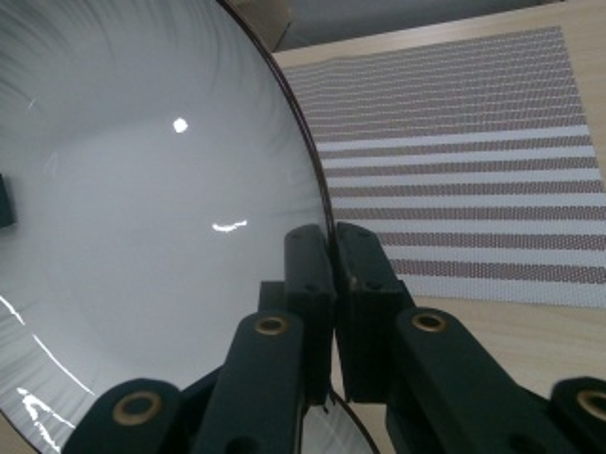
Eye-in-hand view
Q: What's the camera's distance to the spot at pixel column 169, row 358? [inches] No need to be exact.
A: 7 in
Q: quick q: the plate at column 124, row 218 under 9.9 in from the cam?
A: yes
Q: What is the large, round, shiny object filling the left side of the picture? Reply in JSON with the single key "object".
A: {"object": "plate"}
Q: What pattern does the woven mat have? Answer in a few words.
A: Brown and white stripes
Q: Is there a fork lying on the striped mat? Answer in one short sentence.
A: No, there is no fork on the mat.
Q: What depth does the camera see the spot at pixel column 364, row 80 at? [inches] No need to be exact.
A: 17 in
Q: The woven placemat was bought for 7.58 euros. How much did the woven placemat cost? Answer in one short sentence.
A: The woven placemat cost 7.58 euros.
